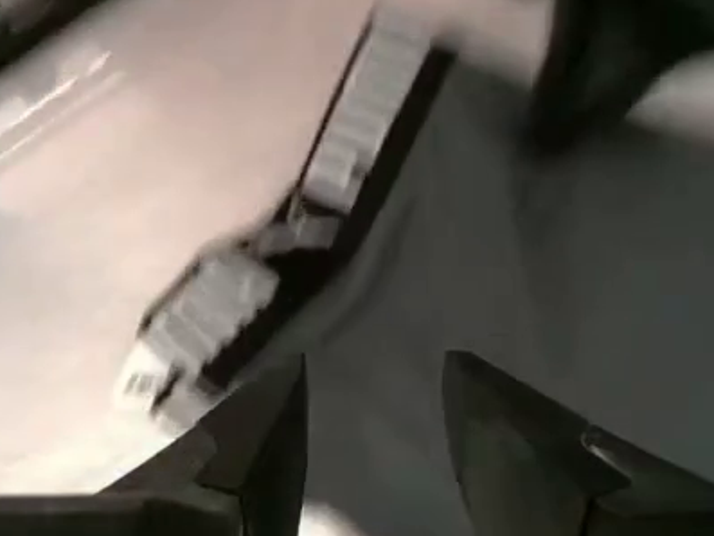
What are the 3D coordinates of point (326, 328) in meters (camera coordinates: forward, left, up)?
(0.228, 0.012, -0.024)

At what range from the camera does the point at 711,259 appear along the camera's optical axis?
0.674ft

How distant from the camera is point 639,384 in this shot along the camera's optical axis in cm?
19.8

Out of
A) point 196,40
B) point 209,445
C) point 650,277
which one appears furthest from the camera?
point 196,40

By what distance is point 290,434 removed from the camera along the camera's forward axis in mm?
82

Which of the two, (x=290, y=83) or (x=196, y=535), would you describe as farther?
(x=290, y=83)

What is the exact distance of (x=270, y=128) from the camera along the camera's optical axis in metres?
0.26

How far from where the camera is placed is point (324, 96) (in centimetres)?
26.0

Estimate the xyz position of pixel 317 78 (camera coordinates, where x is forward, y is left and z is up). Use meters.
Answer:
(0.264, 0.018, 0.086)

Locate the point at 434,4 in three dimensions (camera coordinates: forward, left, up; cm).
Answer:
(26.2, -3.4, 11.7)

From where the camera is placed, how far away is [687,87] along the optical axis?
0.740 ft

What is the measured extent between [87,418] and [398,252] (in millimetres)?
149

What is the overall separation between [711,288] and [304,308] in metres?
0.14

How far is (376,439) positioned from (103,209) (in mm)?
166

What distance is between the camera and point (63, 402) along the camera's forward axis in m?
0.24

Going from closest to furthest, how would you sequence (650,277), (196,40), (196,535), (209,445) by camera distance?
(196,535), (209,445), (650,277), (196,40)

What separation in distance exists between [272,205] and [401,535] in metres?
0.14

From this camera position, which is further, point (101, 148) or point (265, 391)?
point (101, 148)

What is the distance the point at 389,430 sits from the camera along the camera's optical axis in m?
0.21

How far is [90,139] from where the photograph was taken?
0.925 feet

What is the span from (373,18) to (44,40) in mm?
183

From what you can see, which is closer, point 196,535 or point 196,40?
point 196,535

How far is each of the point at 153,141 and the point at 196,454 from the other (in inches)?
9.33
